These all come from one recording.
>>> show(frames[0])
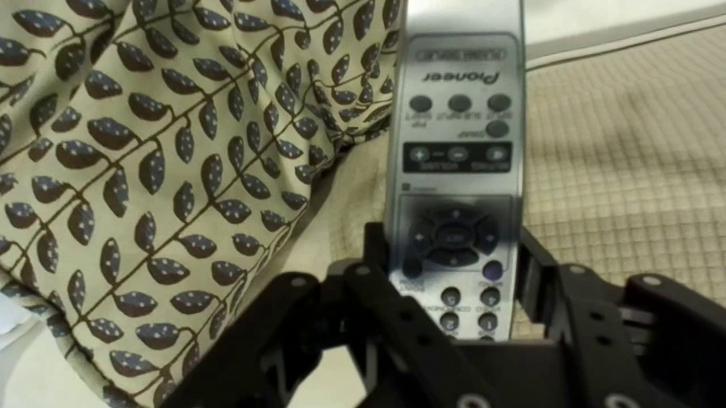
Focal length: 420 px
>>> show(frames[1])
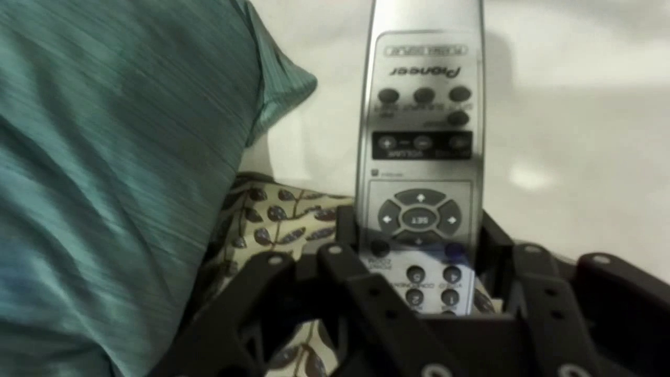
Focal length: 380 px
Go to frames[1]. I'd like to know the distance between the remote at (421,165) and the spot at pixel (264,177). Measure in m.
The direct distance between the remote at (421,165) and the spot at pixel (264,177) works out to 0.193 m.

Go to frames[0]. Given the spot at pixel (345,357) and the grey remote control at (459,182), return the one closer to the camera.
Comparing the spot at pixel (345,357) and the grey remote control at (459,182), the smaller distance from the camera belongs to the grey remote control at (459,182).

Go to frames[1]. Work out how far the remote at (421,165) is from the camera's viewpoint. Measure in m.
The range from the camera to the remote at (421,165) is 0.133 m.

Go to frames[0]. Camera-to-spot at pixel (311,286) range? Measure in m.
The distance from the camera to the spot at pixel (311,286) comes out to 0.115 m.

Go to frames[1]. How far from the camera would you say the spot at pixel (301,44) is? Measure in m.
The range from the camera to the spot at pixel (301,44) is 0.266 m.

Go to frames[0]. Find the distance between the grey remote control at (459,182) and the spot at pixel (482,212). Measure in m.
The 3D distance between the grey remote control at (459,182) and the spot at pixel (482,212) comes to 0.013 m.

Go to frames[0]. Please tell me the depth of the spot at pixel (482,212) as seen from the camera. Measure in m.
From where the picture was taken, the spot at pixel (482,212) is about 0.141 m away.

